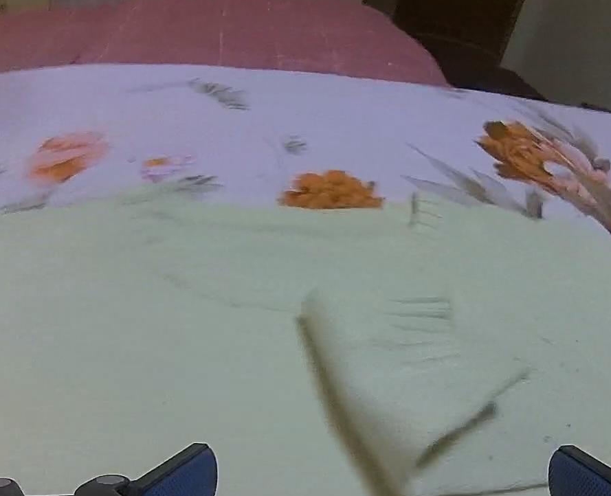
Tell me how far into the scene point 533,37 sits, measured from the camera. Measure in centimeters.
Around 298.1 centimeters

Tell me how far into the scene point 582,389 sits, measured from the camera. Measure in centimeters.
Around 19.3 centimeters

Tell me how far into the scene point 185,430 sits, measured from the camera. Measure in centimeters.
Around 16.7 centimeters

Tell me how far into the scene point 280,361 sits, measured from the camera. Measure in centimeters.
Around 19.6 centimeters

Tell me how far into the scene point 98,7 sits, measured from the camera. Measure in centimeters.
Around 158.6 centimeters

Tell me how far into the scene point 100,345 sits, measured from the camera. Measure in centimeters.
Around 19.2 centimeters

